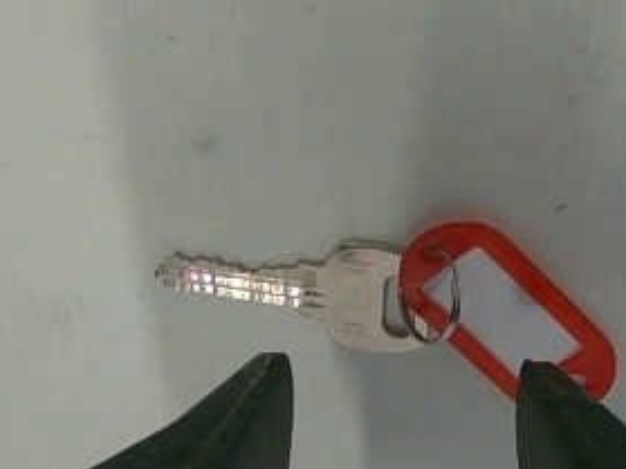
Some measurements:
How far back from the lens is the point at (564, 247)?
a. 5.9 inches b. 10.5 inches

a

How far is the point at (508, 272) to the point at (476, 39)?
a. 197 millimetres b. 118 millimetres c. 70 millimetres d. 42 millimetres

d

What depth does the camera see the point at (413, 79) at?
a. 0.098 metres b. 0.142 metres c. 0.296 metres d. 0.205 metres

b

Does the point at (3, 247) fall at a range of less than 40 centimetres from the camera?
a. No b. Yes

b

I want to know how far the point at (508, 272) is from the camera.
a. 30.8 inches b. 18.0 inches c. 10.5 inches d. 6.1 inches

d

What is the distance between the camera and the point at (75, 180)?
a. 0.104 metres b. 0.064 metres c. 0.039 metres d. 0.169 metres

d

